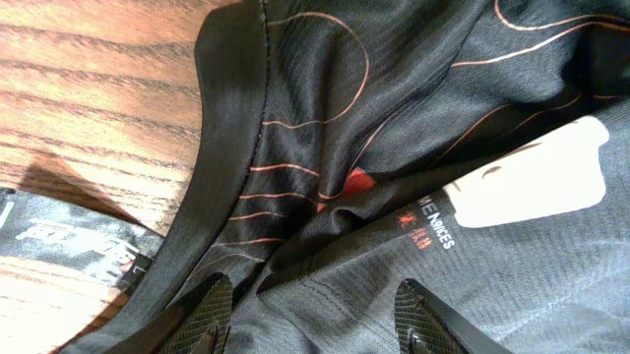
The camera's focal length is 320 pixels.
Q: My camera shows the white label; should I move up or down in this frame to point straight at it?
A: Up
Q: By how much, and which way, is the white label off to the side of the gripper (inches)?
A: Right by 2.5 in
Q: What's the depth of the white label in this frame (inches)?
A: 3.6 in
